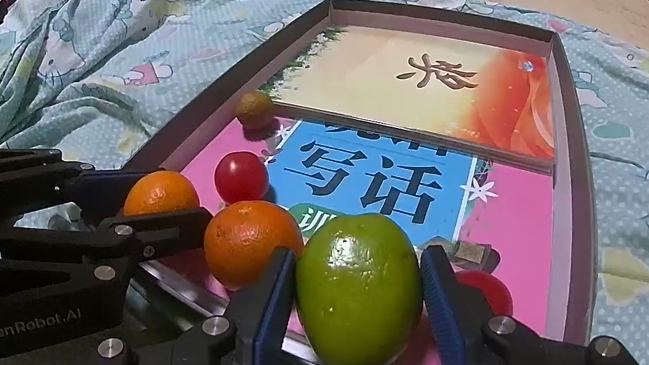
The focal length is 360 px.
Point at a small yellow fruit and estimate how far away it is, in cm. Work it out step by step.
Pixel: (253, 109)
Edge pixels: (255, 90), (255, 130)
Span in pixels = 130 − 90 = 40 px
Real span ≈ 2.5 cm
Distance from the camera = focal length × real span / span in pixels = 360 × 2.5 / 40 = 22.5 cm
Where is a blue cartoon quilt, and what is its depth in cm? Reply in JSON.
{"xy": [125, 66], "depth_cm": 30.5}
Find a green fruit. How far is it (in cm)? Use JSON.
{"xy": [359, 299], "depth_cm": 9.8}
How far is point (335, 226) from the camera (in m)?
0.12
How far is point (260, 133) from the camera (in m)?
0.23
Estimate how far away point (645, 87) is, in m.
0.26
